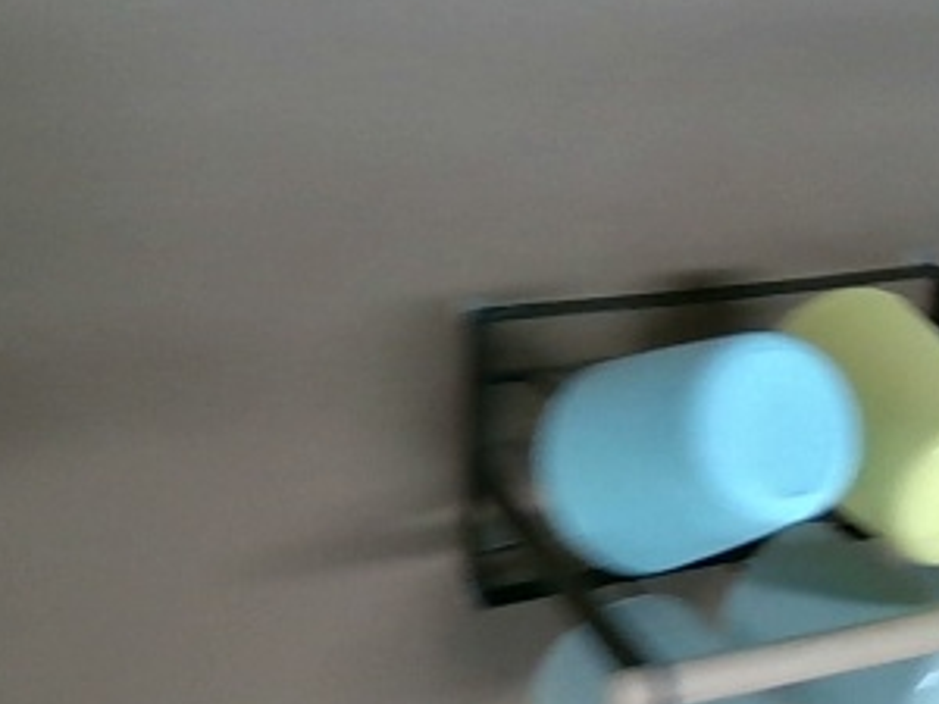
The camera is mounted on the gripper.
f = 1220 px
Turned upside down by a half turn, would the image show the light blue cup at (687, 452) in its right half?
No.
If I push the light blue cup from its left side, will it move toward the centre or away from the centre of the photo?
Away from the centre.
